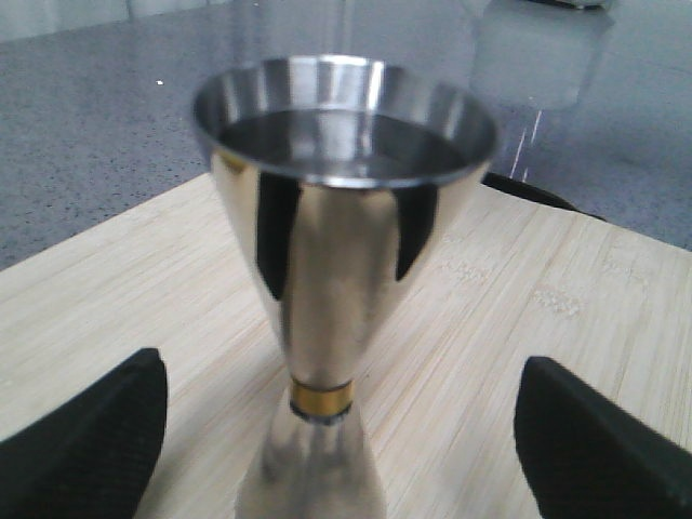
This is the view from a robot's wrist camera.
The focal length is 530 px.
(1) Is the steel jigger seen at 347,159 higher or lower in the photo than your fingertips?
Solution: higher
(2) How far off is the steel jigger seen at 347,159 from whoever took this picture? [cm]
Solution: 10.0 cm
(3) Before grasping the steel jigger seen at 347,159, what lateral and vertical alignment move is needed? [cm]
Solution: right by 0.1 cm, up by 5.0 cm
